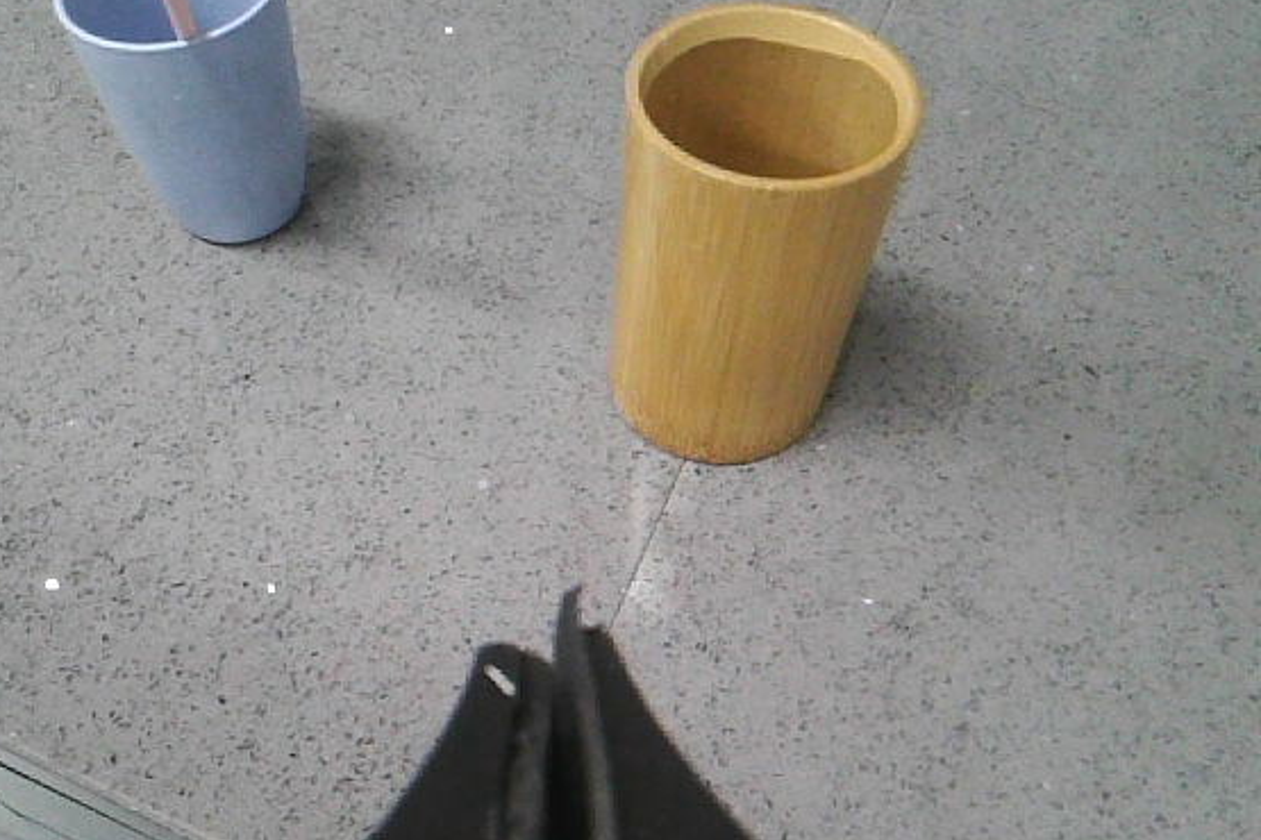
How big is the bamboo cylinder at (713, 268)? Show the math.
Actual span ~ 14.7 cm
Edge pixels: (653, 440), (804, 10)
Span in pixels = sqrt((804 - 653)**2 + (440 - 10)**2) = 456 px
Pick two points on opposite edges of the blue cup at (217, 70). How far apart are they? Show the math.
Actual span ~ 7.1 cm
Edge pixels: (114, 122), (289, 35)
Span in pixels = sqrt((289 - 114)**2 + (122 - 35)**2) = 195 px
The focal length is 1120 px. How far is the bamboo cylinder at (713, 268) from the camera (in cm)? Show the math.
Distance from the camera = focal length * actual span / span in pixels = 1120 * 14.7 / 456 = 36.1 cm
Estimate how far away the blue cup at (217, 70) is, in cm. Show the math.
Distance from the camera = focal length * actual span / span in pixels = 1120 * 7.1 / 195 = 40.8 cm
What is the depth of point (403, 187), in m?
0.485
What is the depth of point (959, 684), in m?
0.348
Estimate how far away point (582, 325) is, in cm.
43.6
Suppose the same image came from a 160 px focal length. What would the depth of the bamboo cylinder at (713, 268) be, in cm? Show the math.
Distance from the camera = focal length * actual span / span in pixels = 160 * 14.7 / 456 = 5.2 cm
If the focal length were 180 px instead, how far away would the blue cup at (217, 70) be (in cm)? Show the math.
Distance from the camera = focal length * actual span / span in pixels = 180 * 7.1 / 195 = 6.6 cm
